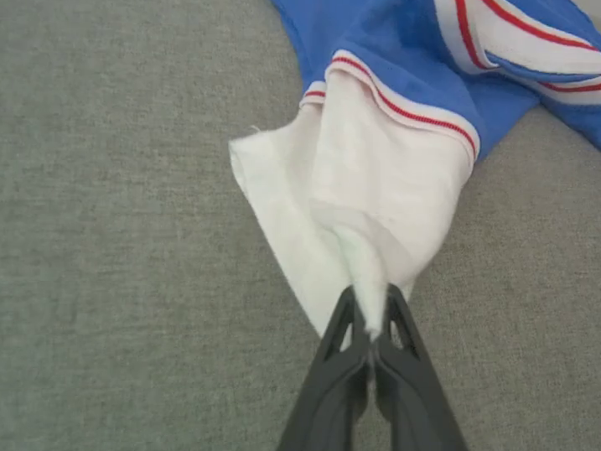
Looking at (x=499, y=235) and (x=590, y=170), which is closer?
(x=499, y=235)

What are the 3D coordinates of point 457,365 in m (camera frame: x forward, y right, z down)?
(0.170, 0.067, 0.061)

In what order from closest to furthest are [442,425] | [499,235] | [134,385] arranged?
[442,425] < [134,385] < [499,235]

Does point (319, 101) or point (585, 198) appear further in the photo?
point (585, 198)

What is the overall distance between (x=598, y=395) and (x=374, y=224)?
0.159 metres

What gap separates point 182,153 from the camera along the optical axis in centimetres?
18.7

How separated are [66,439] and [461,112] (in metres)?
0.190

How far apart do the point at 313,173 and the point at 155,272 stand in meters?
0.069

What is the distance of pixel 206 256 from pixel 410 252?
81 mm

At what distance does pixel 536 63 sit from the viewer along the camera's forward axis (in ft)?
0.722

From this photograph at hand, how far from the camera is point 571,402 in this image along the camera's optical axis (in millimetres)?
175

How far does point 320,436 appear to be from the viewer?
0.063 metres

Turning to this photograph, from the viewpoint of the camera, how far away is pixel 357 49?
0.587ft

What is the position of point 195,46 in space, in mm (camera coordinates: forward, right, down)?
(222, -51, -89)

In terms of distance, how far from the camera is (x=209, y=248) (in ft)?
0.558

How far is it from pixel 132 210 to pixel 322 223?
0.268 feet

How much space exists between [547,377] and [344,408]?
16.0 centimetres

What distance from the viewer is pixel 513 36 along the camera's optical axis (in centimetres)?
21.5

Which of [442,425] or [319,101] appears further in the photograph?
[319,101]

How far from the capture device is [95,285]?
0.159 metres

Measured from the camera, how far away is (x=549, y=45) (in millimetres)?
220

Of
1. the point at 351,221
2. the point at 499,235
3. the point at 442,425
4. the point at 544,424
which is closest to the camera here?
the point at 442,425

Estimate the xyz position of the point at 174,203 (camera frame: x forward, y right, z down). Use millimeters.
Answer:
(176, -48, -8)
